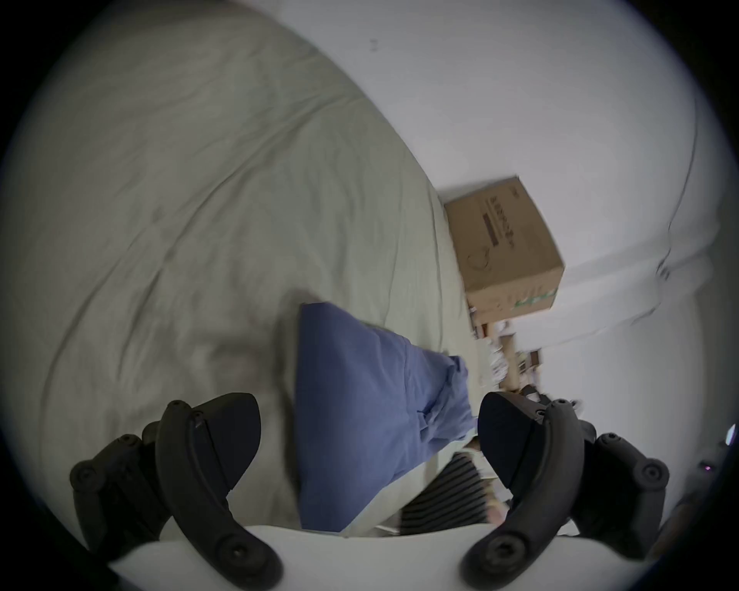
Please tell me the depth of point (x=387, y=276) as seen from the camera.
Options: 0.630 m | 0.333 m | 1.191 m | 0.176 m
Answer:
0.333 m
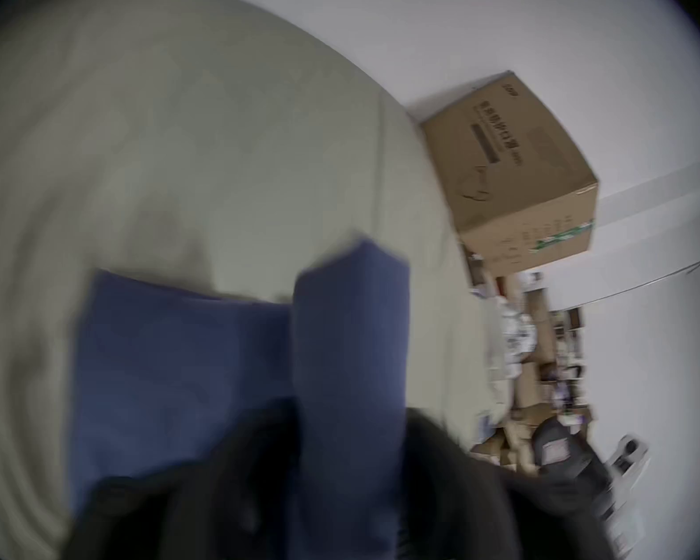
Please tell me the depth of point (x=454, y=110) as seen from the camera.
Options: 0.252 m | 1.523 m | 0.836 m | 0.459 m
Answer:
0.836 m
